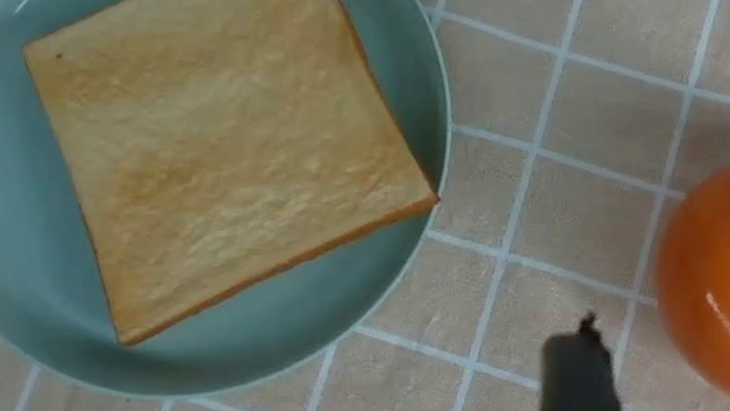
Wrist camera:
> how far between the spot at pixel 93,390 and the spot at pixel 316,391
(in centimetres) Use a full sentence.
The distance separating the spot at pixel 93,390 and the spot at pixel 316,391 is roughly 7.4 centimetres.
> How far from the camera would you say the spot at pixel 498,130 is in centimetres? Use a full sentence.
From where the picture was taken, the spot at pixel 498,130 is about 43.3 centimetres away.
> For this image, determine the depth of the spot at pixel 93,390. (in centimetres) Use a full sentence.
The camera sees the spot at pixel 93,390 at a depth of 40.6 centimetres.
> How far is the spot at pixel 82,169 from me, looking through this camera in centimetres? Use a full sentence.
Along the camera's viewing axis, the spot at pixel 82,169 is 40.5 centimetres out.
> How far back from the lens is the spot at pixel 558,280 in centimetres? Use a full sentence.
Seen from the camera, the spot at pixel 558,280 lies at a depth of 42.2 centimetres.
